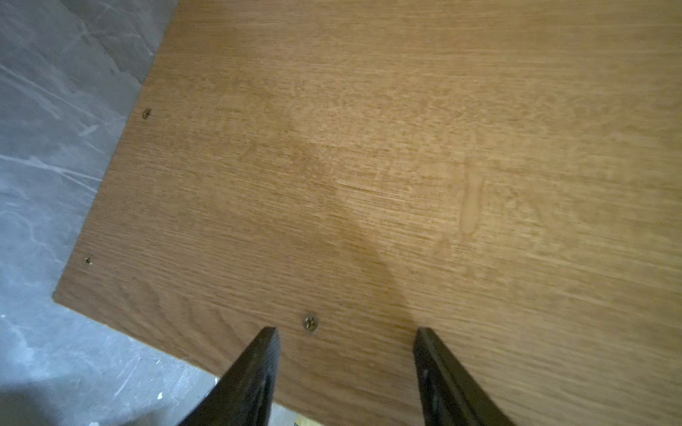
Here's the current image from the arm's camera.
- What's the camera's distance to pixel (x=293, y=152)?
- 5.2 inches.
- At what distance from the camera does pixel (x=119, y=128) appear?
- 6.5 inches.
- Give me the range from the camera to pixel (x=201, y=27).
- 6.9 inches.
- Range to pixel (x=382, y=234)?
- 4.4 inches.
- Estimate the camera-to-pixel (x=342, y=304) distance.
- 4.3 inches.
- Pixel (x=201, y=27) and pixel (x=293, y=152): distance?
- 5.1 inches.
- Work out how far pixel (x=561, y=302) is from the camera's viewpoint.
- 3.6 inches.
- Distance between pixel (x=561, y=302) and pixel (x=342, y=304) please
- 3.4 inches.
